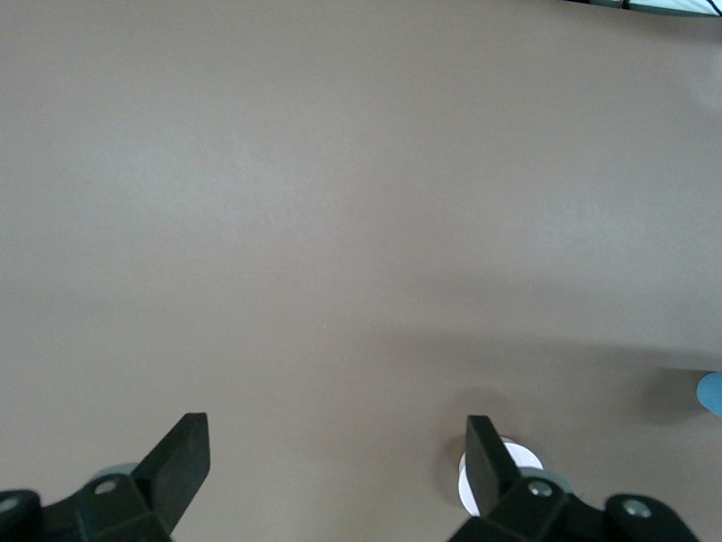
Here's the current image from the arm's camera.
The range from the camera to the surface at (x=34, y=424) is 62.4 cm.
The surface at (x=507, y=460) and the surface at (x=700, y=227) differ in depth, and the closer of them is the surface at (x=507, y=460).
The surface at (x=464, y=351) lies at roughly 62.0 cm from the camera.
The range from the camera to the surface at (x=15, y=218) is 59.1 cm.
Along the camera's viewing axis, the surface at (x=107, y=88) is 57.4 cm out.
